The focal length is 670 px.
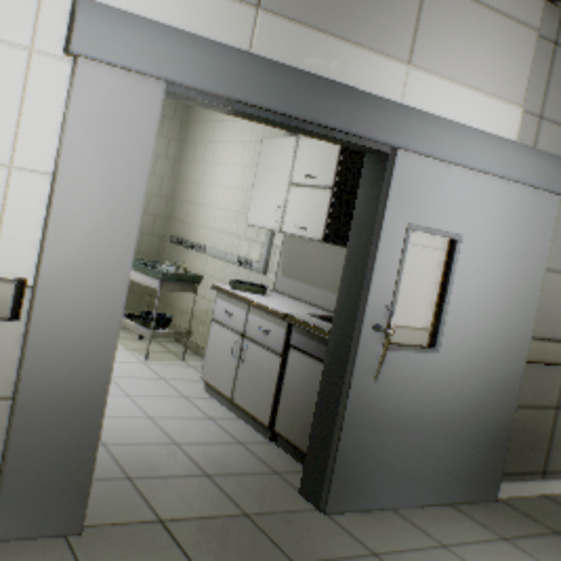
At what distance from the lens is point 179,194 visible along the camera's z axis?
832 cm

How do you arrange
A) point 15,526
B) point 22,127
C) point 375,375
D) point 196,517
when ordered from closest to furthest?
1. point 22,127
2. point 15,526
3. point 196,517
4. point 375,375

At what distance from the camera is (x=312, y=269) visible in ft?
18.8

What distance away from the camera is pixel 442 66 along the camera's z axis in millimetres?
3897

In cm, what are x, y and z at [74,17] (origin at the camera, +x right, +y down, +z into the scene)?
(-85, -109, 269)

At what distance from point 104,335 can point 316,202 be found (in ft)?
7.94

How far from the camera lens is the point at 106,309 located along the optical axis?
3029 mm

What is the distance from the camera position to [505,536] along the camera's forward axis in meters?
4.16

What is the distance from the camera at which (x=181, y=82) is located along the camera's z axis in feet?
9.72

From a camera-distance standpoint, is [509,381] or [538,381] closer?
[509,381]

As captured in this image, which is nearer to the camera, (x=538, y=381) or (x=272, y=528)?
(x=272, y=528)

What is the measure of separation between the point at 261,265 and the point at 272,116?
309cm

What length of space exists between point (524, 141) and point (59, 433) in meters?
3.30

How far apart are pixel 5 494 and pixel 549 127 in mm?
3874

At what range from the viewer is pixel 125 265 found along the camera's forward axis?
303 centimetres

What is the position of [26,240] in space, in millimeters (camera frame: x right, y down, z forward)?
(-1102, -182, 2875)

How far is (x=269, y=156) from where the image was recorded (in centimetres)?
571

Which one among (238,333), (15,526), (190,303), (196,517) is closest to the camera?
(15,526)

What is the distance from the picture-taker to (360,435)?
13.0 feet

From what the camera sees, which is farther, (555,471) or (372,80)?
(555,471)

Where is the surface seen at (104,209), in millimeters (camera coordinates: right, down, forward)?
(-783, -325, 2939)

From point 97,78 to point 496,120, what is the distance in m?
2.55

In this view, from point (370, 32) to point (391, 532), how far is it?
2782mm
